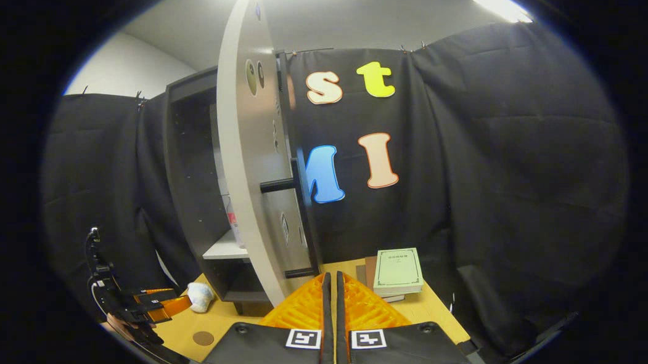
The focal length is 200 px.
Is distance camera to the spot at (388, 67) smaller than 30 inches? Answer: Yes
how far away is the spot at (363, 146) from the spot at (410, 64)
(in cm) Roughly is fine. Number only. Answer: 30
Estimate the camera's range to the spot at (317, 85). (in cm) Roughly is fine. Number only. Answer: 37
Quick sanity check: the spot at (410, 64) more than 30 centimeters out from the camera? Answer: Yes
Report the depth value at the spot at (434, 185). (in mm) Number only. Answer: 387
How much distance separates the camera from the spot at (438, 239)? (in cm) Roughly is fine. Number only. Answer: 40
